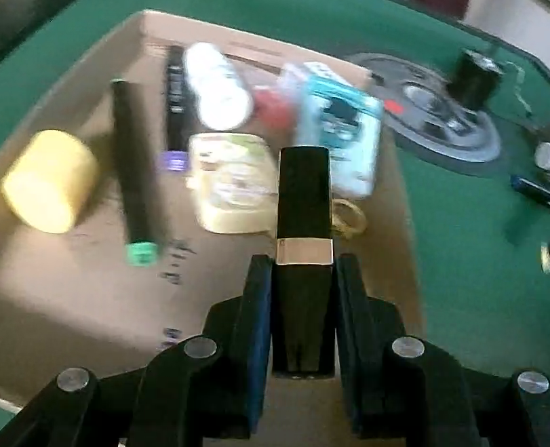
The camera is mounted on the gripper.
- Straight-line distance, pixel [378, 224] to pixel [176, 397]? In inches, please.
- 7.2 inches
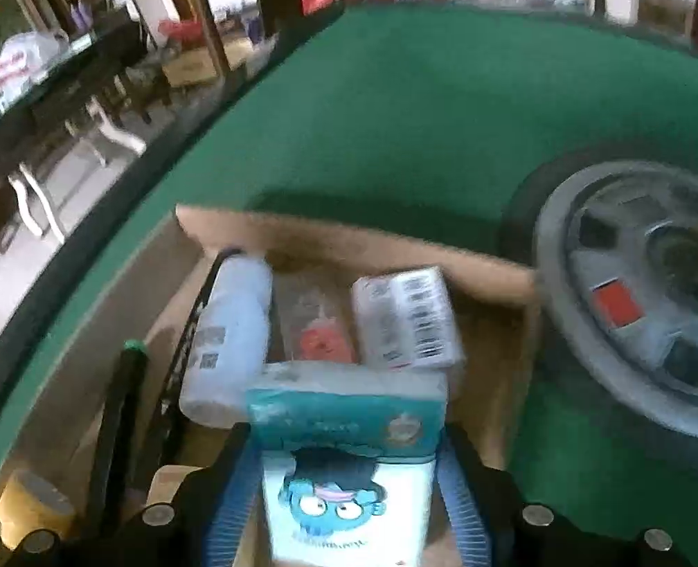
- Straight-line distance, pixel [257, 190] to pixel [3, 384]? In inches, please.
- 9.2 inches
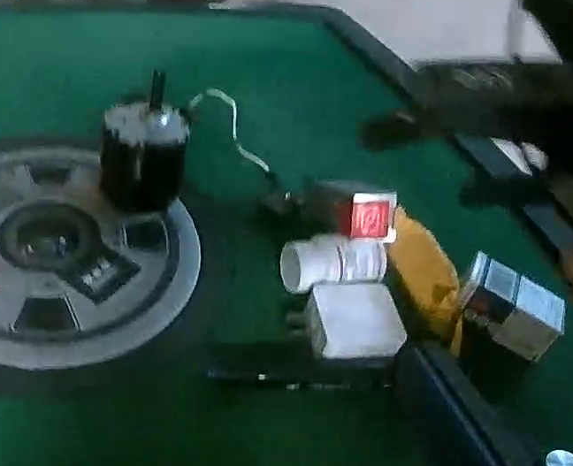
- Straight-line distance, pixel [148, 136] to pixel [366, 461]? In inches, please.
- 8.5 inches
